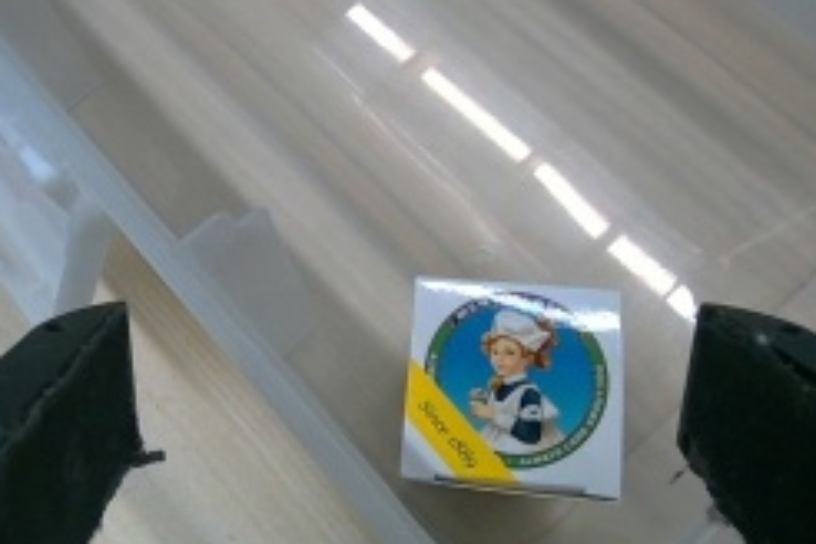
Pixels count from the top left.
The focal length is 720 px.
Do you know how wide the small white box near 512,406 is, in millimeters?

44 millimeters

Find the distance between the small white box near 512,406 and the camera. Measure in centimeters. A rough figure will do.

15 centimeters

